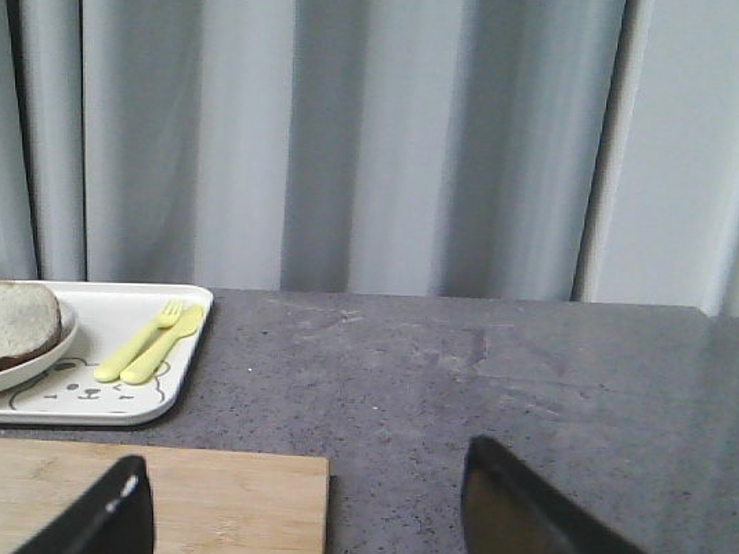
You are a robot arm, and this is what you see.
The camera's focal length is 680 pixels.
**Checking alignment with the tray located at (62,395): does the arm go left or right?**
left

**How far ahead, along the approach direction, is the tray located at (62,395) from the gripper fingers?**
about 37 cm

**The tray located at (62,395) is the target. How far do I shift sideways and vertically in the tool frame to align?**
left: 19 cm and down: 17 cm

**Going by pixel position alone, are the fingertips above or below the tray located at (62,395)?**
below

